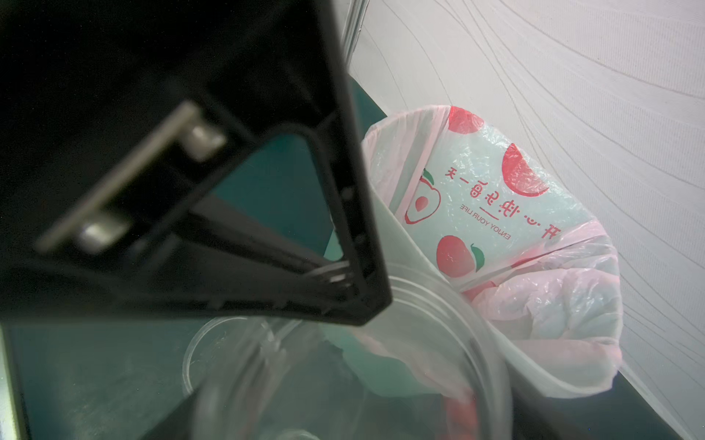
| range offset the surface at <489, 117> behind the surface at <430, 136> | 11.2 inches |
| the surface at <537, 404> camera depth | 3.1 inches |
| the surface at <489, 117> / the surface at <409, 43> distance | 11.0 inches |
